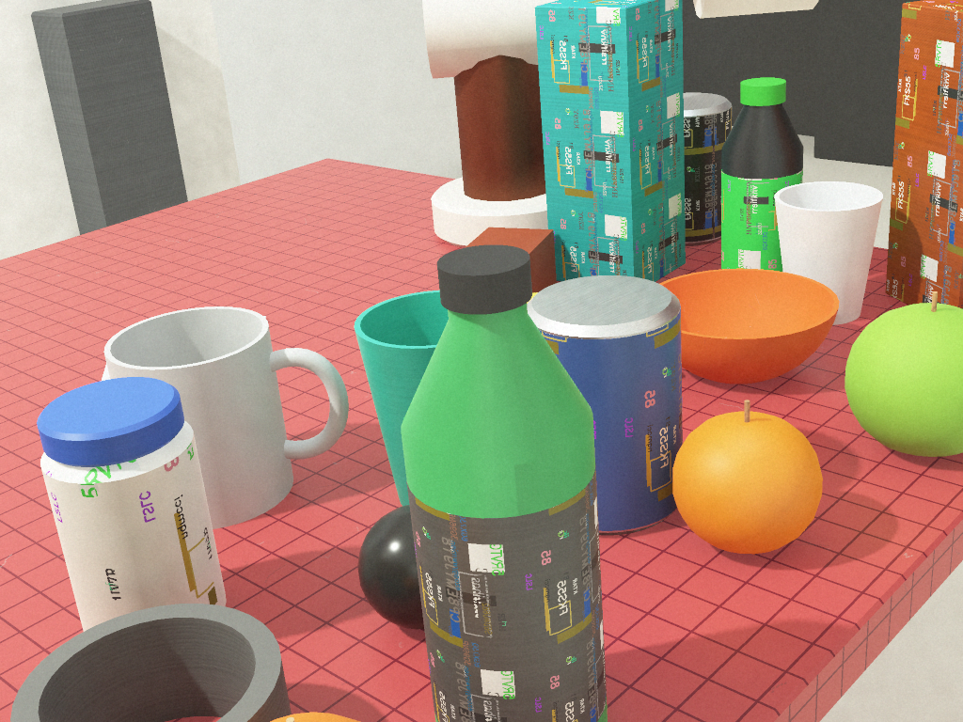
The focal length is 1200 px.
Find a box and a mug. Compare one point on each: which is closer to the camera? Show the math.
Box: at (613, 135), depth ≈ 83.3 cm
Mug: at (230, 400), depth ≈ 59.4 cm
Comparison: 59.4 < 83.3
Closer: mug
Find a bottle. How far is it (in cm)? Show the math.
Position in the image: (504, 508)
Edge pixels: (408, 489), (596, 480)
Apparent size = √((596 − 408)² + (489 − 480)²) = 188 px
Actual size ≈ 6.3 cm
Depth = focal length × actual size ÷ apparent size = 1200 × 6.3 ÷ 188 = 40.2 cm
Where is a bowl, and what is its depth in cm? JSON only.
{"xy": [750, 315], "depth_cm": 77.6}
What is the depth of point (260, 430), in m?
0.613
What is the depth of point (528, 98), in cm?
97.0
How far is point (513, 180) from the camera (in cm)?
99.2
